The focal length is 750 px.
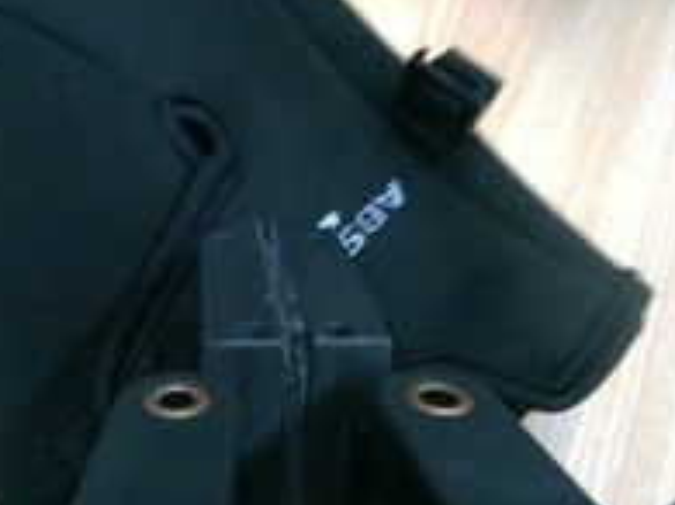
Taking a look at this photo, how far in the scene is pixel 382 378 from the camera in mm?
85

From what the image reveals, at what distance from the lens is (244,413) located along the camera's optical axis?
0.084m

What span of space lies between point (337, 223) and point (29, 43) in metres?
0.065

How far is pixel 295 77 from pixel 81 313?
72 millimetres

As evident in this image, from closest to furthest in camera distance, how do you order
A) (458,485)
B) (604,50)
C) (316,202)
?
(458,485)
(316,202)
(604,50)

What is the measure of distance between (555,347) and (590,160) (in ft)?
0.219

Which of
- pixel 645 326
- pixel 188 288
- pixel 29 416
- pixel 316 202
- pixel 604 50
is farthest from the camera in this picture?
pixel 604 50

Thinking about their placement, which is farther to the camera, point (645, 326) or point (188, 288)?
point (645, 326)

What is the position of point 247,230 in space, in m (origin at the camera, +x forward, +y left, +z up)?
(0.113, 0.014, 0.003)

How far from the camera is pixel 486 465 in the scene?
0.067 metres

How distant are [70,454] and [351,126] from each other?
0.290 ft

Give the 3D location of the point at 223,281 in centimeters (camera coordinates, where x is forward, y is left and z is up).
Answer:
(9.5, 1.5, -0.4)

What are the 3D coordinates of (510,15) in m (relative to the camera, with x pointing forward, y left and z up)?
(0.209, -0.044, 0.061)

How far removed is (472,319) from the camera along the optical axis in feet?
0.473

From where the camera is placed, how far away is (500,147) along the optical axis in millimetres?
184

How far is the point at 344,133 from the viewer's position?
0.154 m

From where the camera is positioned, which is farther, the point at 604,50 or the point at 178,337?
the point at 604,50

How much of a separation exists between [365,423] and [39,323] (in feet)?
0.170

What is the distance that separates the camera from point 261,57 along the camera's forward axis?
0.507 feet

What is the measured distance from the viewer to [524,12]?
212mm

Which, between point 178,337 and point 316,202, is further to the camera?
point 316,202

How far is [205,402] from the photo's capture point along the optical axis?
7.4 cm

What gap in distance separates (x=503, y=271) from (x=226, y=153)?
0.058 metres
